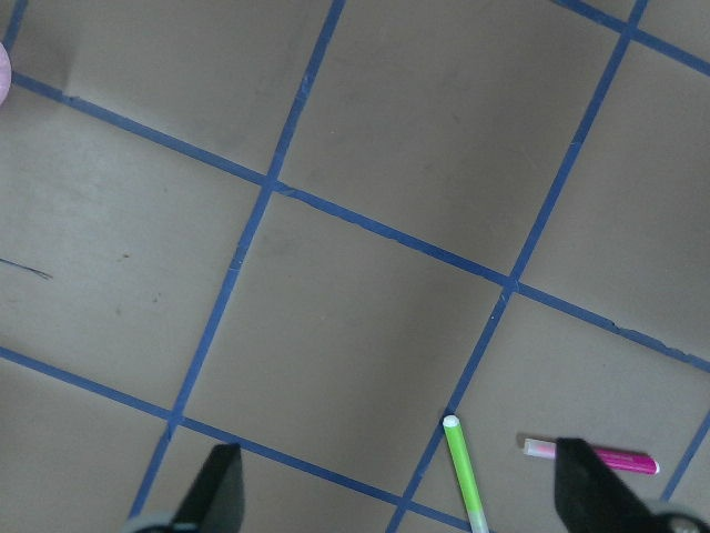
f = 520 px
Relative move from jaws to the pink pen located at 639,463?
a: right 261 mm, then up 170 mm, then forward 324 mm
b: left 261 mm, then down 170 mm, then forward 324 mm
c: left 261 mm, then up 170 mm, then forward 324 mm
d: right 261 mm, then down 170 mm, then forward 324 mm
d
